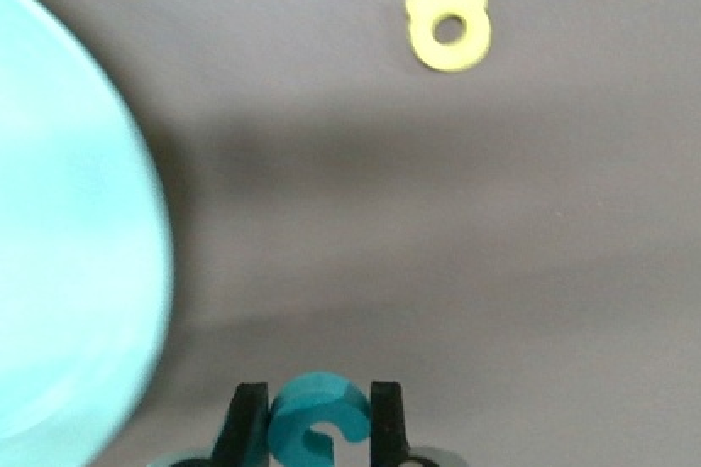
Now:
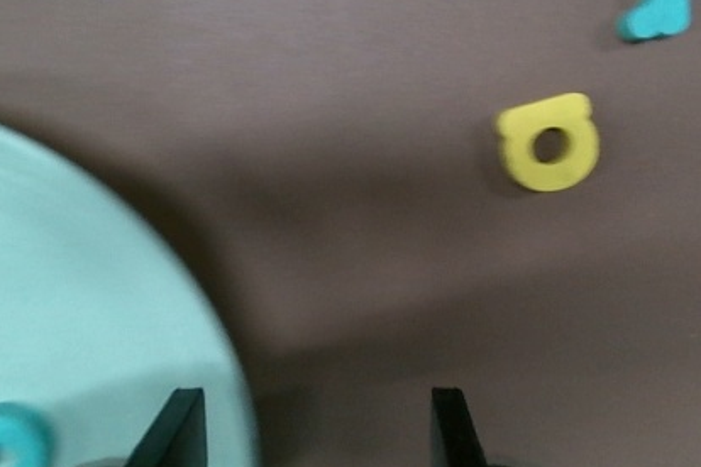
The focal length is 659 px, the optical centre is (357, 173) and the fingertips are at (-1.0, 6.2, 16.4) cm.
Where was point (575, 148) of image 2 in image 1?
[470, 36]
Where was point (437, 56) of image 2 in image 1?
out of view
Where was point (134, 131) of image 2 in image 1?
out of view
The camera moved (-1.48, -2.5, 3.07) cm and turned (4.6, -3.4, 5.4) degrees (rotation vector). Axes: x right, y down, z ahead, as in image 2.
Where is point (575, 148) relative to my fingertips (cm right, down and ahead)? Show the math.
Same point in image 1: (470, 36)
Lens distortion: small
With the camera's turn undone = (470, 36) rotated by (-4.6, 3.4, -5.4) degrees = (498, 77)
Shift in x = 498 - 575 = -77 px
Pixels from centre = 498 - 357 = 141 px
Depth = (focal length * move right - pixels from centre * move ahead) / shift = (659 * (-1.48) - 141 * 3.07) / (-77) = (-975.32 - 432.87) / (-77) = -1408.19 / (-77) = 18.3 cm
Right of the camera = (x - centre x) * depth / focal length = (575 - 357) * 18.3 / 659 = 6.1 cm
Down from the camera = (y - centre y) * depth / focal length = (148 - 173) * 18.3 / 659 = -0.7 cm
From the fingertips = (right, down, depth) - fingertips = (6.1, -0.7, 18.3) - (-1.0, 6.2, 16.4) = (7.1, -6.9, 1.9) cm
Is that point where the fingertips would close? no
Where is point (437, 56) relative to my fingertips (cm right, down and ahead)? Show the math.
Same point in image 1: out of view, so can't triangulate
Depth: about 17.9 cm
Right of the camera = (x - centre x) * depth / focal length = (437 - 357) * 17.9 / 659 = 2.2 cm
Down from the camera = (y - centre y) * depth / focal length = (56 - 173) * 17.9 / 659 = -3.2 cm
From the fingertips = (right, down, depth) - fingertips = (2.2, -3.2, 17.9) - (-1.0, 6.2, 16.4) = (3.2, -9.4, 1.5) cm
Is that point where the fingertips would close? no
